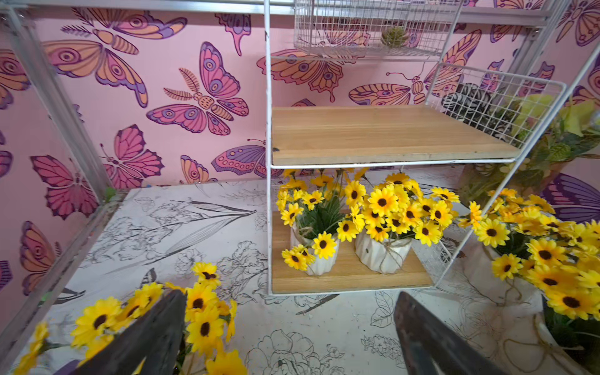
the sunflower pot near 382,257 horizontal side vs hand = right
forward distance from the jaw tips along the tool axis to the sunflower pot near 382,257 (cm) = 21
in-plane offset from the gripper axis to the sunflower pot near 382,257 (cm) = right: 16, then down: 19
